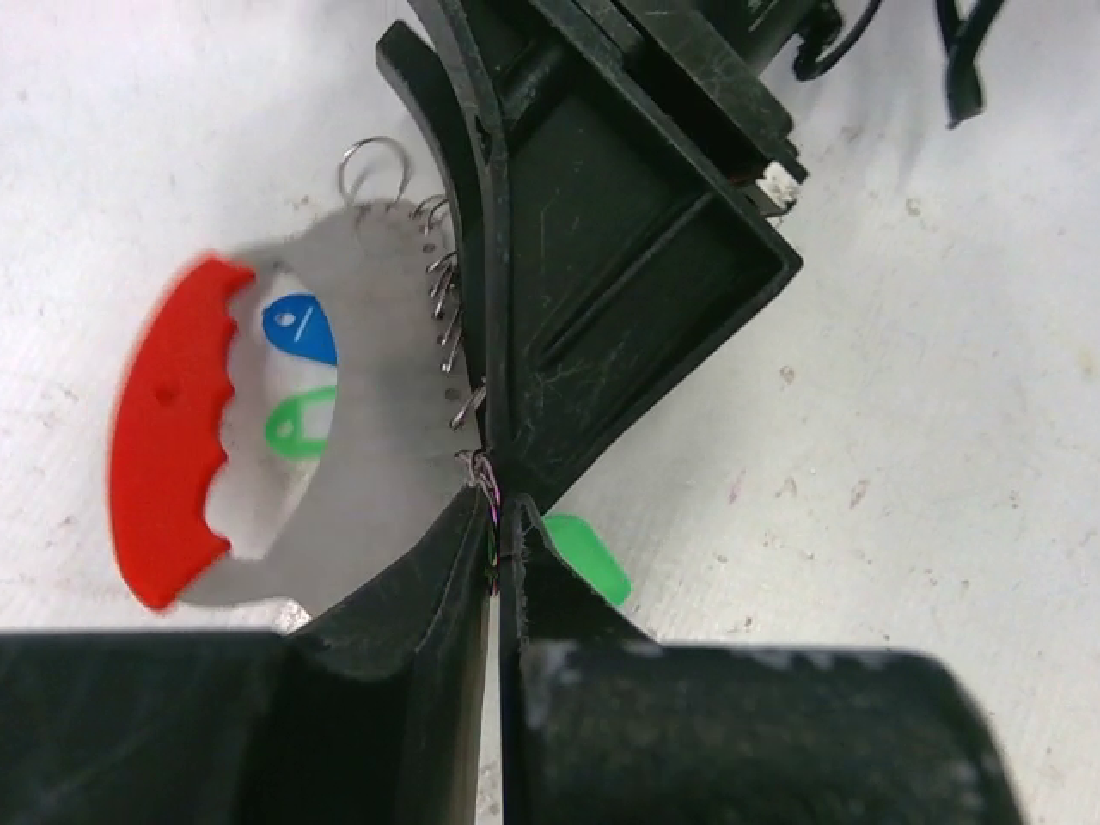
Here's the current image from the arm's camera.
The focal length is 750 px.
**Turning the photo upside down by spinning it 180 degrees, on which side would the blue tag at (298, 327) appear, right or left?**
right

**Should a person facing the camera turn right to look at the blue tag at (298, 327)?**
yes

